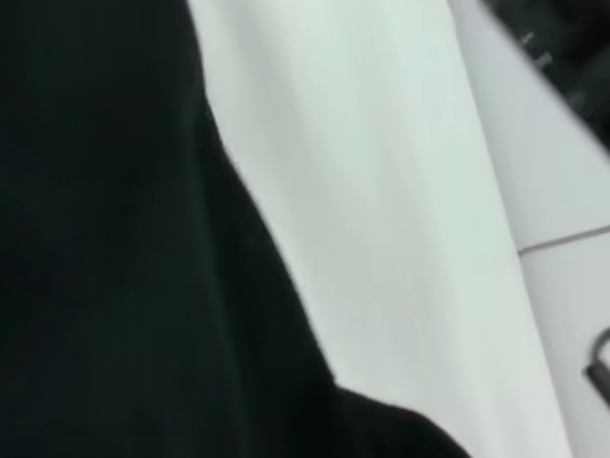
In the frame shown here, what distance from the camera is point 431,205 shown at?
0.519 metres

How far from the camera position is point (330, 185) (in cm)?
39.9

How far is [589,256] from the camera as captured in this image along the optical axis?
2.121 ft

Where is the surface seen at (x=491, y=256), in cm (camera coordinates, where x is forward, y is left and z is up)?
(59.8, -10.0, -1.4)

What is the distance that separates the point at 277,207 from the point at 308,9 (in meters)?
0.116

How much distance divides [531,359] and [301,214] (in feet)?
0.955

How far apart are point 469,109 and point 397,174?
18.7 centimetres

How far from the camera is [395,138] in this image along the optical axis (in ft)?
1.625

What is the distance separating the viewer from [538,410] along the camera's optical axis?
596mm

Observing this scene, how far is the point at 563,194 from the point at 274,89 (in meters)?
0.324

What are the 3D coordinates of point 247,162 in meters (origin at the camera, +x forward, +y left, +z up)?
(0.336, 0.018, 0.020)

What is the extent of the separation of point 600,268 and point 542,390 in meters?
0.081

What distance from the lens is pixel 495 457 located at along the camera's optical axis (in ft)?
1.632

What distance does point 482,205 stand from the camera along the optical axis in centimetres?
61.2

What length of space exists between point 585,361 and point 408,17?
226 millimetres

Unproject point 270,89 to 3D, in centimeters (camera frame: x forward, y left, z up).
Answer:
(37.2, 1.2, 4.7)

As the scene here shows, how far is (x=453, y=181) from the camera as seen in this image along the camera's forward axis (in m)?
0.567

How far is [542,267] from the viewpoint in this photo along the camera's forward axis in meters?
0.657
